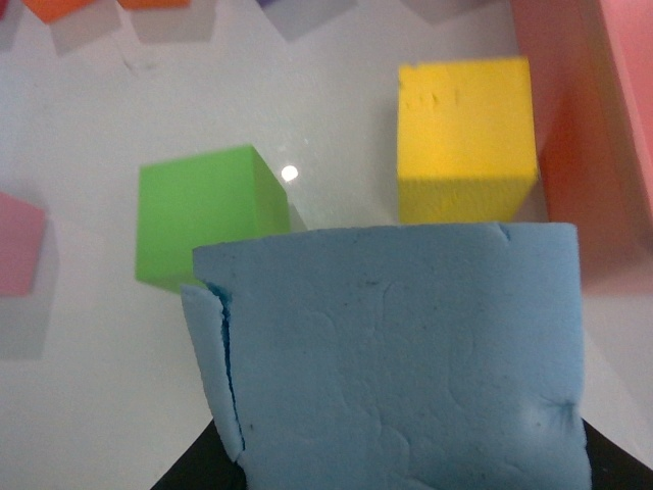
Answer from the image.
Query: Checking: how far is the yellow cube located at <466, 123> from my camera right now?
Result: 18.2 cm
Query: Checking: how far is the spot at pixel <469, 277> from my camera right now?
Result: 6.0 cm
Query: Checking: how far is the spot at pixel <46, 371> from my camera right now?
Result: 26.1 cm
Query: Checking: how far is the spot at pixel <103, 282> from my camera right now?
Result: 27.0 cm
